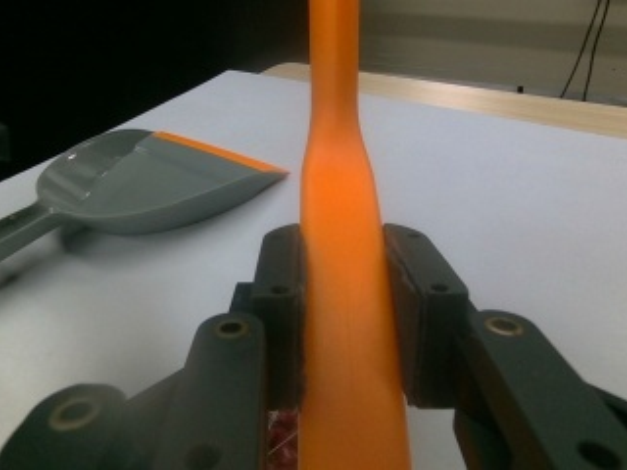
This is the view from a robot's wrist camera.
Operator: Please tell me the depth of point x=51, y=349 as seen from the camera.
Robot: Approximately 23.3 cm.
Operator: What's the distance to point x=402, y=190 from the camera position?
Robot: Close to 30.2 cm.
Operator: Find the distance between point x=408, y=353 and the camera.
Robot: Close to 8.0 cm.
Operator: How far does the camera sit from point x=355, y=437?
Robot: It's roughly 7.1 cm from the lens.
Operator: Range to point x=386, y=422?
Robot: Roughly 7.3 cm.
